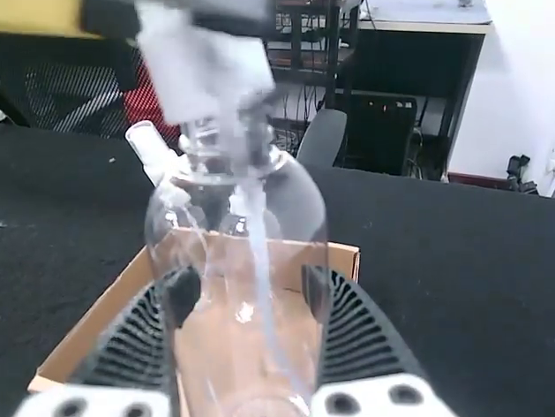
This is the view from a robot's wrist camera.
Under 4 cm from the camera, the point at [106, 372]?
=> No
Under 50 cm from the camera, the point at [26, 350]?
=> Yes
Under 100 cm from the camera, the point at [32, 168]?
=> Yes
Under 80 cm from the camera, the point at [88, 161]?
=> Yes
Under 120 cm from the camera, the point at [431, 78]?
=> No
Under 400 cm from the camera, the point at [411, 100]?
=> Yes
